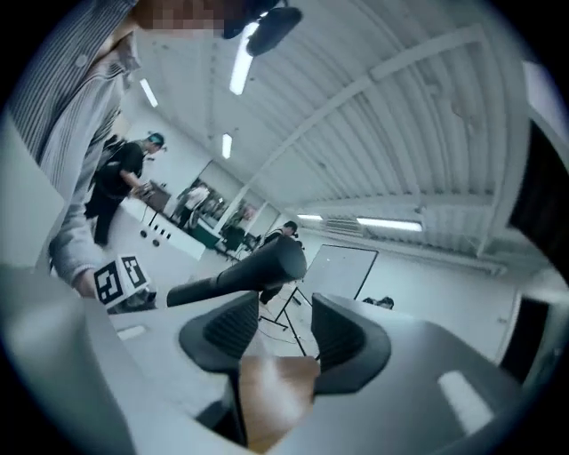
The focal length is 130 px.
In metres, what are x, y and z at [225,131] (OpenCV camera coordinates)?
(-1.592, -2.522, 2.993)

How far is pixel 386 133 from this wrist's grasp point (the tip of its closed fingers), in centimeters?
205.3

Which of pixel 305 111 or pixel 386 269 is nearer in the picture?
pixel 305 111

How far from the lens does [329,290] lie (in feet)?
5.040

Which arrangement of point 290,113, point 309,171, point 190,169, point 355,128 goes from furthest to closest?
point 190,169
point 309,171
point 290,113
point 355,128

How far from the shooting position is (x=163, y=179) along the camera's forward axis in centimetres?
353.4

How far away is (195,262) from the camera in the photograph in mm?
1713

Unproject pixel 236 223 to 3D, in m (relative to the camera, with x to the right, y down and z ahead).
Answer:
(-1.833, -0.102, 4.966)

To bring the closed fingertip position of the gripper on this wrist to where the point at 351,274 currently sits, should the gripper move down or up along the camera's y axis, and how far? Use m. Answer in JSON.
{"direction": "down", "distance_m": 0.487}

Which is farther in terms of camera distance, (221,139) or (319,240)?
(319,240)

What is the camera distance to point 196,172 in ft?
13.759

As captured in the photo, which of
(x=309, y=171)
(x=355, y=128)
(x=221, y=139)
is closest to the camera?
(x=355, y=128)

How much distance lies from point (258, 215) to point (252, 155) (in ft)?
7.383

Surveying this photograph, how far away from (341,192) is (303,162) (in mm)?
1089

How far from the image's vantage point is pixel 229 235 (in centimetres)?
490.9

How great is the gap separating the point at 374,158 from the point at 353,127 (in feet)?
1.853

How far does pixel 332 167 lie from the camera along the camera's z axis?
2.346m

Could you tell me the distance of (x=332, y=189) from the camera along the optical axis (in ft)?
9.713

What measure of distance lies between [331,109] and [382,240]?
350.8cm

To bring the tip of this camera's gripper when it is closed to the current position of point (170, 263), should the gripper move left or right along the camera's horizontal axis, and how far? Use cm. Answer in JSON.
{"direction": "left", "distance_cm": 160.7}

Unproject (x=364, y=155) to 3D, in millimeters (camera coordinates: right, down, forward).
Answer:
(1201, -1070, 1710)

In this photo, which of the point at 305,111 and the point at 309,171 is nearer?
the point at 305,111

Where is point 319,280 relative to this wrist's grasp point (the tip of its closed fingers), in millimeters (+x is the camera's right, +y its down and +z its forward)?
(514, 742, 1754)

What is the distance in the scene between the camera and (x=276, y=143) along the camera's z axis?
256.8cm

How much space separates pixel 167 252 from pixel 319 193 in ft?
11.227

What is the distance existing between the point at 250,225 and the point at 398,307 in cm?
516.7

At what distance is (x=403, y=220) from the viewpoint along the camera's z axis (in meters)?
1.829
